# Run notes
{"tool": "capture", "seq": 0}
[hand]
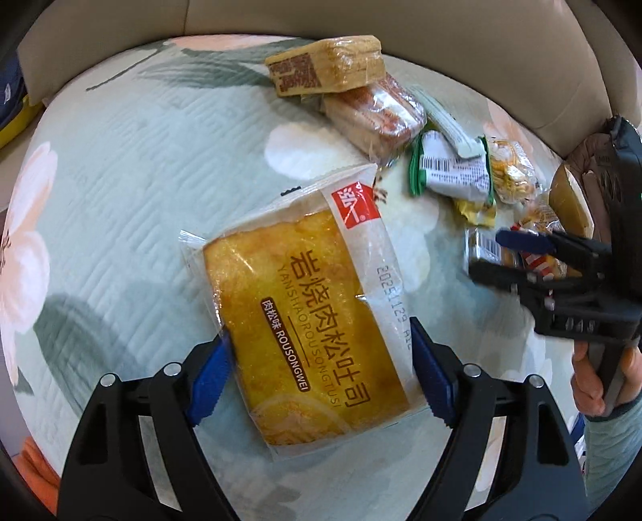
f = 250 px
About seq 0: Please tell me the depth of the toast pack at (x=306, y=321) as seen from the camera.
The range from the camera to the toast pack at (x=306, y=321) is 9.2cm.

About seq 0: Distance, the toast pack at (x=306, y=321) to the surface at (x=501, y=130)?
The vector from the toast pack at (x=306, y=321) to the surface at (x=501, y=130) has a length of 41.5cm.

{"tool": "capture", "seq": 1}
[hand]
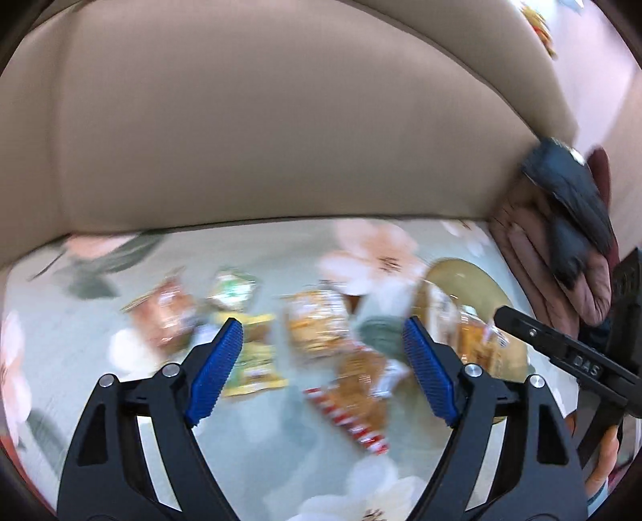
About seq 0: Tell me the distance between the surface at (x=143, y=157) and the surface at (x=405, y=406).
From the surface at (x=143, y=157) to the surface at (x=405, y=406) it is 20.5cm.

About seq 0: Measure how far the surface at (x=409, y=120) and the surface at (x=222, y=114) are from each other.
The surface at (x=409, y=120) and the surface at (x=222, y=114) sit about 13.7cm from each other.

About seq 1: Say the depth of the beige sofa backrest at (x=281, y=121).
The depth at the beige sofa backrest at (x=281, y=121) is 24.0cm.

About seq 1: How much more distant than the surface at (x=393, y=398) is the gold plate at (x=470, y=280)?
With the surface at (x=393, y=398) set to zero depth, the gold plate at (x=470, y=280) sits at 9.0cm.

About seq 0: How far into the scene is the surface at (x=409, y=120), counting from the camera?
The camera is separated from the surface at (x=409, y=120) by 15.5cm.

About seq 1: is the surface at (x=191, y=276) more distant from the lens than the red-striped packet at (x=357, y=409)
Yes

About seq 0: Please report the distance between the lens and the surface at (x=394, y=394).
The depth of the surface at (x=394, y=394) is 8.5cm.

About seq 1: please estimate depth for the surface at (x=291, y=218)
The surface at (x=291, y=218) sits 37.1cm from the camera.

